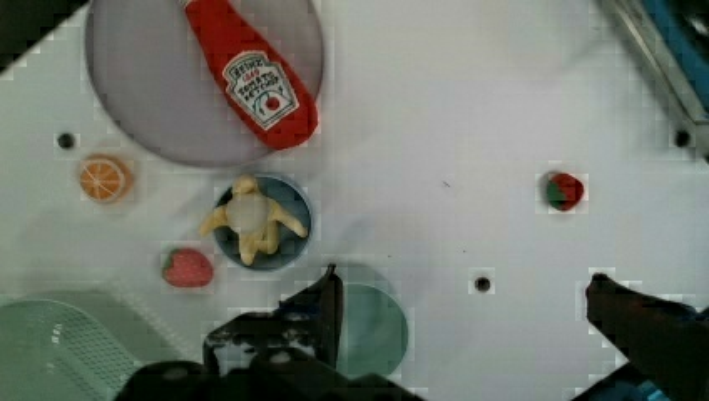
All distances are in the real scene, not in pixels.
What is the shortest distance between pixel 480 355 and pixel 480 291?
65mm

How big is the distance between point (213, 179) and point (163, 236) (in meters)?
0.08

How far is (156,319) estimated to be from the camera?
1.849 ft

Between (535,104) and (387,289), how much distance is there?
256 mm

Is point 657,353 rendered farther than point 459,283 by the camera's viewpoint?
No

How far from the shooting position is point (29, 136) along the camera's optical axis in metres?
0.55

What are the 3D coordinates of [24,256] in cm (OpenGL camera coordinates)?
(-36.7, -6.9, -56.2)

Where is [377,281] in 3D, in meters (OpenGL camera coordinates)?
(0.017, -0.094, -0.550)

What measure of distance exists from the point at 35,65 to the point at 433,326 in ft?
1.64

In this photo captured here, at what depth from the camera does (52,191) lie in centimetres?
55.1

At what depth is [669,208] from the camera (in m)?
0.54

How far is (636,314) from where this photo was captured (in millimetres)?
140

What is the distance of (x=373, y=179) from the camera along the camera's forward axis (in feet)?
1.83

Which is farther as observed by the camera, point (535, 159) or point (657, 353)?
point (535, 159)

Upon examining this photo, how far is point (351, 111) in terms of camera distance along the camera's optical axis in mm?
562

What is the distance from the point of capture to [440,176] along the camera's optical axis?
0.56 metres
